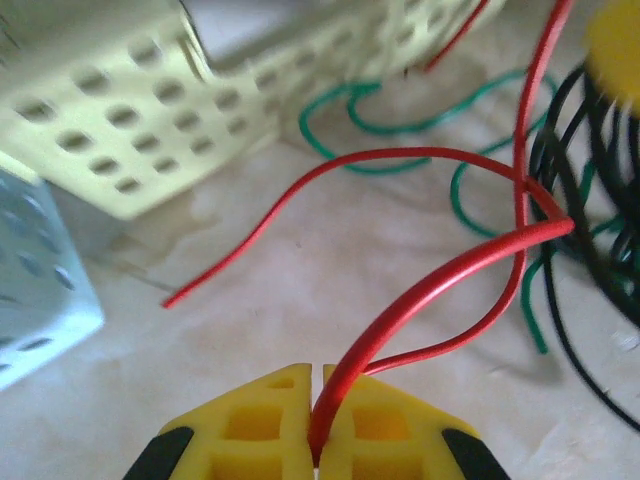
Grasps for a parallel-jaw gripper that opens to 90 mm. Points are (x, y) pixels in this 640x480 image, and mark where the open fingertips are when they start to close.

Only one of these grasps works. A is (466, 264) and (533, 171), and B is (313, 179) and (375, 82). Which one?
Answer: A

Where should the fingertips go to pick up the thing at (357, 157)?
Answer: [[421, 191], [459, 141]]

